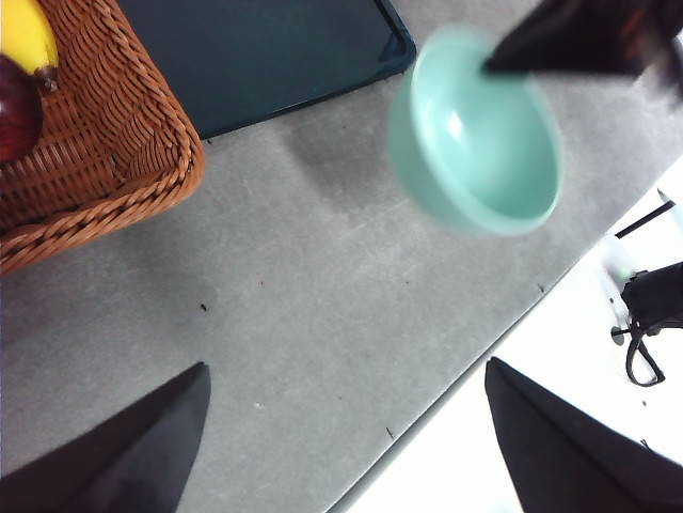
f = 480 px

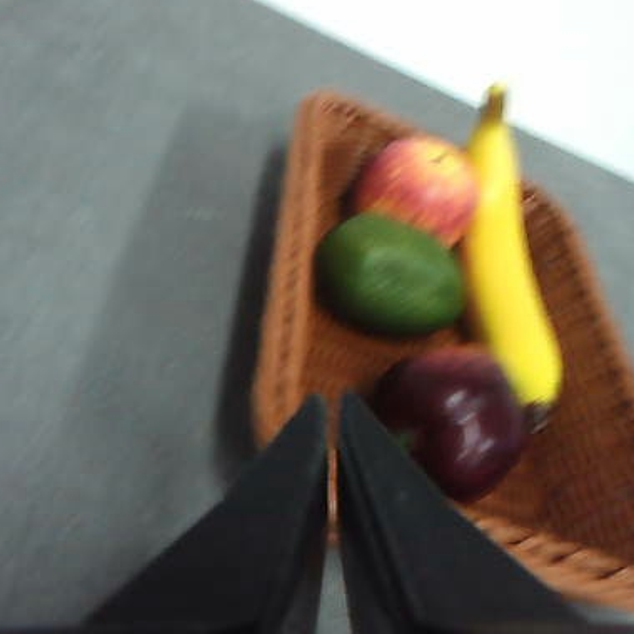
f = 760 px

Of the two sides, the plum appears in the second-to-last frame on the left.
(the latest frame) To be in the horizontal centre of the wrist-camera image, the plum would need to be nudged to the left.
